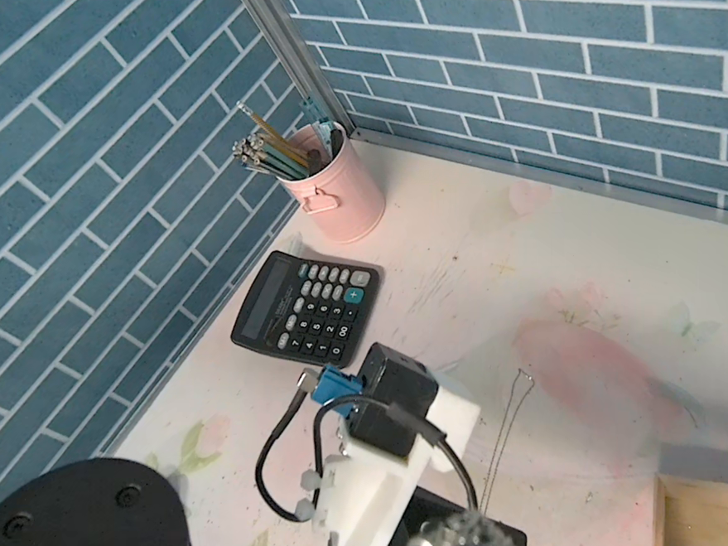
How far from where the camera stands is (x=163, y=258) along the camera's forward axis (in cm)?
76.2

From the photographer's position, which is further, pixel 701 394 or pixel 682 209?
pixel 682 209

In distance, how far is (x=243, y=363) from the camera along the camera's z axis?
27.50 inches

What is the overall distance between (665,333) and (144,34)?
2.070 feet

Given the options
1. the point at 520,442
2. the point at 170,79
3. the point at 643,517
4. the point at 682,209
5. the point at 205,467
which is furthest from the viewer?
the point at 170,79

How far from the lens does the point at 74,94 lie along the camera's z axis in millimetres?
627

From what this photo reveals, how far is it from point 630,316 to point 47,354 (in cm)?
64.0

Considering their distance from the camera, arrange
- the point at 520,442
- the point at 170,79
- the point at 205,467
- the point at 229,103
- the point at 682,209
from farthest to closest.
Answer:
the point at 229,103 → the point at 170,79 → the point at 205,467 → the point at 682,209 → the point at 520,442

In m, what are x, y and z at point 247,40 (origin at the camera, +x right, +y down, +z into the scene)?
(-0.149, -0.289, 0.744)

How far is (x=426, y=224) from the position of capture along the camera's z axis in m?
0.69

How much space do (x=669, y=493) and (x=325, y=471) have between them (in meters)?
0.31

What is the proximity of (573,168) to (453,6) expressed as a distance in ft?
0.76

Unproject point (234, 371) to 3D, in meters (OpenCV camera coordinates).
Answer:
(-0.145, 0.106, 0.699)

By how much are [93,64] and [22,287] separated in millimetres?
235

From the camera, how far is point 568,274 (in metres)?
0.56

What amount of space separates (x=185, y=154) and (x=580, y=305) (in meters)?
0.51

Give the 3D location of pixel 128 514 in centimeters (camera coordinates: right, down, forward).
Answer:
(-6.5, 6.4, 17.8)

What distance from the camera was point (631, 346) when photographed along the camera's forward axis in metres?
0.50

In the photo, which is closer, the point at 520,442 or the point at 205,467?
the point at 520,442

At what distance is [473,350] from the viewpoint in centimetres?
57.1

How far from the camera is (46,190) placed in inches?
25.23

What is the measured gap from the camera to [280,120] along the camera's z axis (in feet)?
2.70
